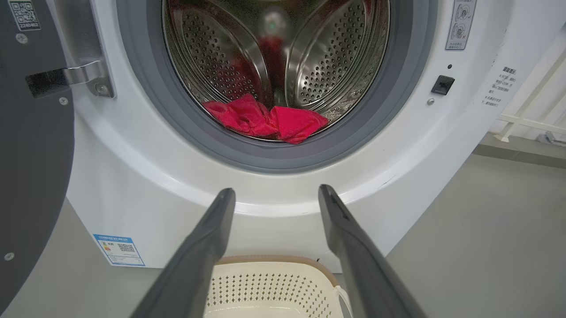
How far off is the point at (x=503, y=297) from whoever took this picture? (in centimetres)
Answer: 50.2 centimetres
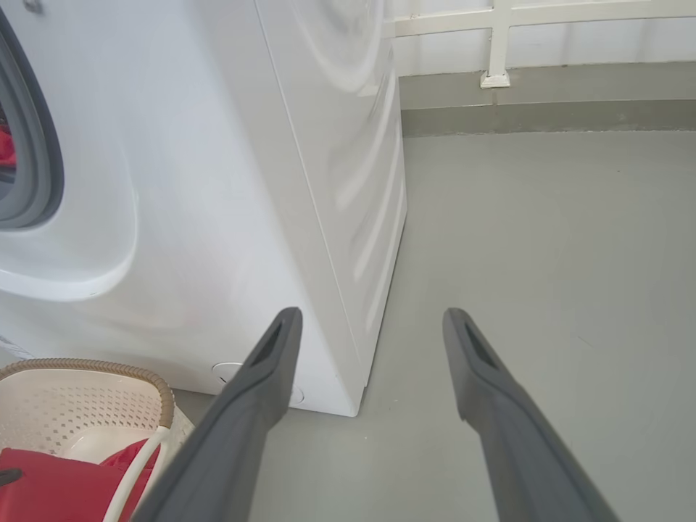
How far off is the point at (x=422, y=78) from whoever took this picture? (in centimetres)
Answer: 92.9 centimetres
